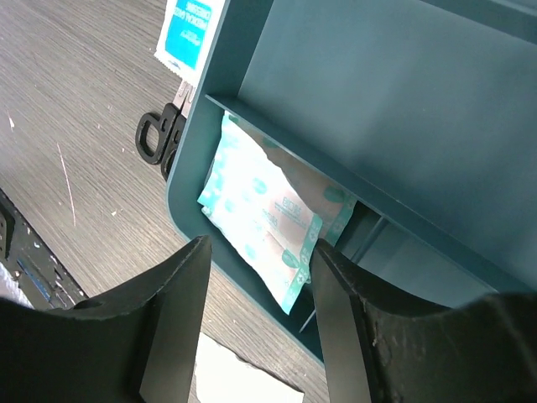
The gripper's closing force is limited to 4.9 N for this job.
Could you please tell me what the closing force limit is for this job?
The closing force limit is 4.9 N.

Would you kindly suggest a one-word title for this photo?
Sorting

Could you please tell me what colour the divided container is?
Dark teal or blue-grey

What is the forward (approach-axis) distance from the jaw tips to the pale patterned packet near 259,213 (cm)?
~2 cm

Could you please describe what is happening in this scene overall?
A dark two-fingered gripper is reaching into a divided container that holds pale packets with a leaf-like pattern. The container rests on a wood-grain surface, with a pair of dark-handled scissors and a white and blue packet beside it.

